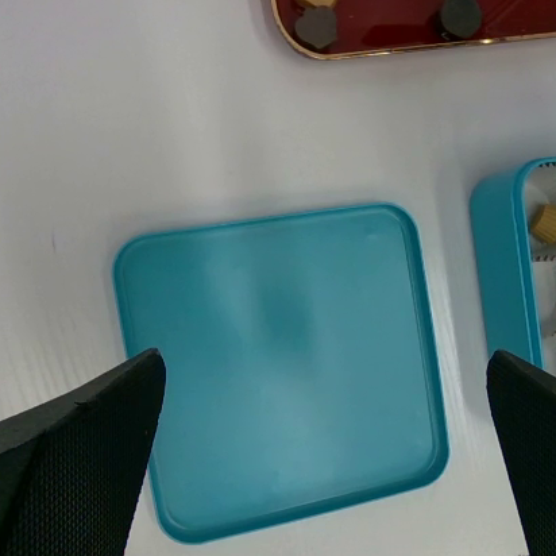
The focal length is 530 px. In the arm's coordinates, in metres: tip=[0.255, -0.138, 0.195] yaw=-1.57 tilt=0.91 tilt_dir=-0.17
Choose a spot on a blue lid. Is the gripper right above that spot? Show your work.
Blue lid: at (289, 323)
Going straight down, the gripper lands at: (263, 334)
Error right in the picture ~ 0.016 m
Error up in the picture ~ 0.007 m
Picture right, in the arm's axes = (cos(yaw), sin(yaw)) = (cos(-1.57), sin(-1.57)) = (0.001, -1.000)
Picture up, in the arm's axes = (-sin(yaw), cos(yaw)) = (1.000, 0.001)
Move = error right * picture right + error up * picture up = 0.016 * (0.001, -1.000) + 0.007 * (1.000, 0.001) = (0.007, -0.016) m
New position = tip + move = (0.255, -0.138) + (0.007, -0.016) = (0.262, -0.154) m
Distance to move = sqrt(0.007**2 + (-0.016)**2) = 0.017 m
Lined up (within 0.02 m)? 0.017 < 0.02, so yes
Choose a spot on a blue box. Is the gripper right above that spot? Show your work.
Blue box: at (502, 246)
Going straight down, the gripper lands at: (263, 334)
Error right in the picture ~ 0.142 m
Error up in the picture ~ 0.054 m
Picture right, in the arm's axes = (cos(yaw), sin(yaw)) = (cos(-1.57), sin(-1.57)) = (0.001, -1.000)
Picture up, in the arm's axes = (-sin(yaw), cos(yaw)) = (1.000, 0.001)
Move = error right * picture right + error up * picture up = 0.142 * (0.001, -1.000) + 0.054 * (1.000, 0.001) = (0.054, -0.142) m
New position = tip + move = (0.255, -0.138) + (0.054, -0.142) = (0.309, -0.280) m
Distance to move = sqrt(0.054**2 + (-0.142)**2) = 0.152 m
Lined up (within 0.02 m)? 0.152 >= 0.02, so no
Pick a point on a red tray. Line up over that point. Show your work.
Red tray: at (385, 10)
Going straight down, the gripper lands at: (263, 334)
Error right in the picture ~ 0.074 m
Error up in the picture ~ 0.205 m
Picture right, in the arm's axes = (cos(yaw), sin(yaw)) = (cos(-1.57), sin(-1.57)) = (0.001, -1.000)
Picture up, in the arm's axes = (-sin(yaw), cos(yaw)) = (1.000, 0.001)
Move = error right * picture right + error up * picture up = 0.074 * (0.001, -1.000) + 0.205 * (1.000, 0.001) = (0.205, -0.074) m
New position = tip + move = (0.255, -0.138) + (0.205, -0.074) = (0.460, -0.212) m
Distance to move = sqrt(0.205**2 + (-0.074)**2) = 0.218 m
Lined up to begin with (within 0.02 m)? 0.218 >= 0.02, so no
